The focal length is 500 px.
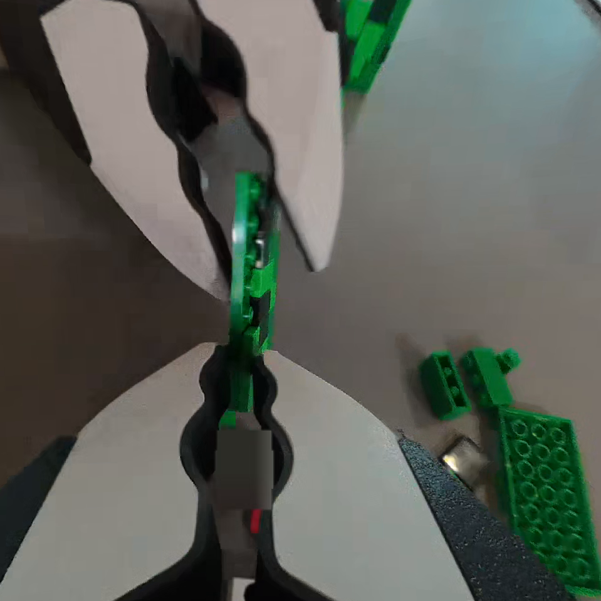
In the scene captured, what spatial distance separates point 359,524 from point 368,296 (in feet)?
0.488

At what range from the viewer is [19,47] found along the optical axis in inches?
5.83

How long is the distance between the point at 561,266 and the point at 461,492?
0.696 ft

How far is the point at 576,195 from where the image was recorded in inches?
11.93

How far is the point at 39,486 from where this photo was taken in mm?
74

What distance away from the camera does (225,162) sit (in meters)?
0.236

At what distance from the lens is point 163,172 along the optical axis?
14.1 centimetres

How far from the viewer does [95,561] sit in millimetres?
62

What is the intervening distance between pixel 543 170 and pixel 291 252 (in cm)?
16.7

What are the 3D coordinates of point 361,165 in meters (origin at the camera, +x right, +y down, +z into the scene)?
(0.026, -0.060, 0.262)

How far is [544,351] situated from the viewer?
23.2 centimetres

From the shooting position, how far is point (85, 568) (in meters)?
0.061

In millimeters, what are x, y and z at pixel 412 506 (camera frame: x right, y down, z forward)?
(18, 33, 79)

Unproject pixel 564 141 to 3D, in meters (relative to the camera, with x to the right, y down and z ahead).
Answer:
(0.146, -0.084, 0.330)

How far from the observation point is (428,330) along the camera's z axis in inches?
8.57
